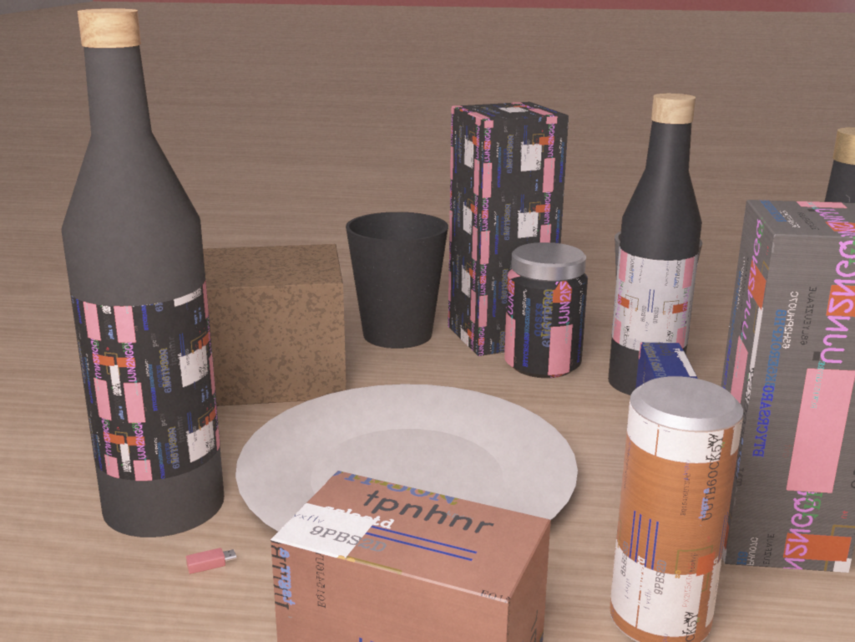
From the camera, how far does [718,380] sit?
0.782m

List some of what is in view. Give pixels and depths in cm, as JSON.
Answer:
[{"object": "plug", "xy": [209, 559], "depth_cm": 54.3}, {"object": "jar", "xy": [545, 309], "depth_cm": 75.5}]

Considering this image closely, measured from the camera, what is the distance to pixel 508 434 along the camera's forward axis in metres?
0.674

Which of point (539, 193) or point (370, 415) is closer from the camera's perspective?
point (370, 415)

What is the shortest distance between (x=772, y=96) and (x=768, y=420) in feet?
6.135

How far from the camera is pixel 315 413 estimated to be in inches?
27.33

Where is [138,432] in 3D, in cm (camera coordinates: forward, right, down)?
(54.6, -16.7, 6.4)

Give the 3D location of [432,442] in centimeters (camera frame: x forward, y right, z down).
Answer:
(67.5, 0.4, 8.7)

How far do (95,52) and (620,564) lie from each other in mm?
378

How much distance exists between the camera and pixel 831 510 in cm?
53.2

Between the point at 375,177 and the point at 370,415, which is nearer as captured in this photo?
the point at 370,415

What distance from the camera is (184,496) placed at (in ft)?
1.874

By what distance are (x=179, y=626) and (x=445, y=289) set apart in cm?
53.8

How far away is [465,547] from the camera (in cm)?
43.7

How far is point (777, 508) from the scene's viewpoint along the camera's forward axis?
0.535 m

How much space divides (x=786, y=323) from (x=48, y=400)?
54.6 centimetres

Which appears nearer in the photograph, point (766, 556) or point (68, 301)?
point (766, 556)

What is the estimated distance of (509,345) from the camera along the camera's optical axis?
78.8cm
